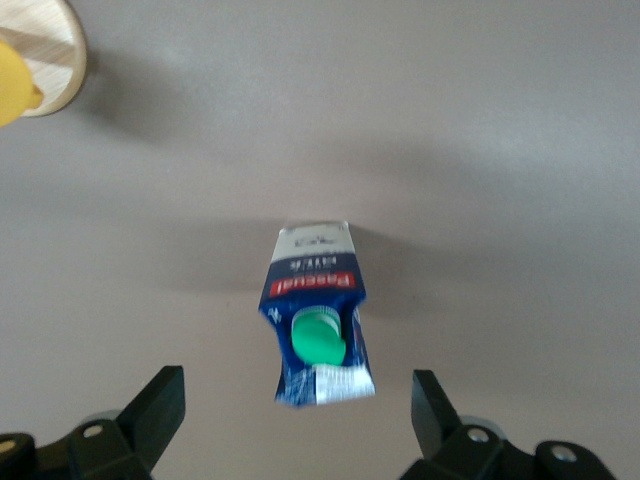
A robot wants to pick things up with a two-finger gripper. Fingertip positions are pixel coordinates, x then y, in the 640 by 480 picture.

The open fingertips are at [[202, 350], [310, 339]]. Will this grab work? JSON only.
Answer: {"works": false, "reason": "finger_hits_object"}

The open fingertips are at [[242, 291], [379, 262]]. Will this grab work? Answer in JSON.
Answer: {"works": false, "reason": "slips"}

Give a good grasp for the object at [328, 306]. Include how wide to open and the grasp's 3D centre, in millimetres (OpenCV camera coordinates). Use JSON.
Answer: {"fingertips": [[266, 344], [373, 327]], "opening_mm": 72, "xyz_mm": [-2, 61, 257]}

